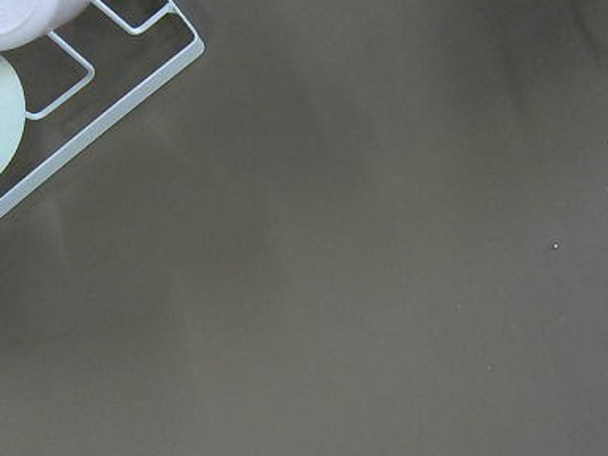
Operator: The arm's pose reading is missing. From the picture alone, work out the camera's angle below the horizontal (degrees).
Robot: About 78°
